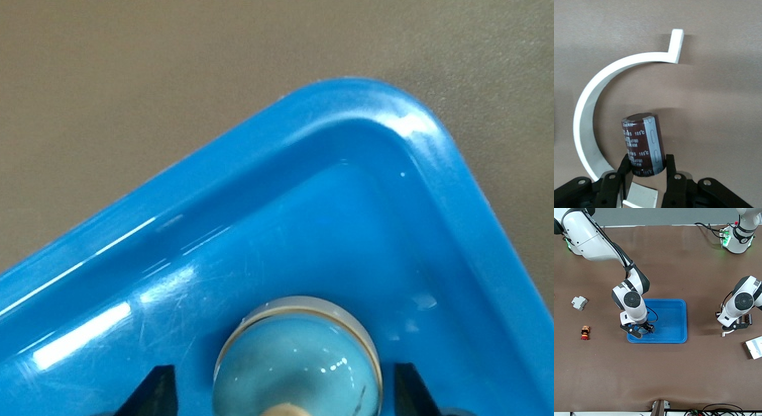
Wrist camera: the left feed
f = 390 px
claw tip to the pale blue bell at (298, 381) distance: 0.045 m
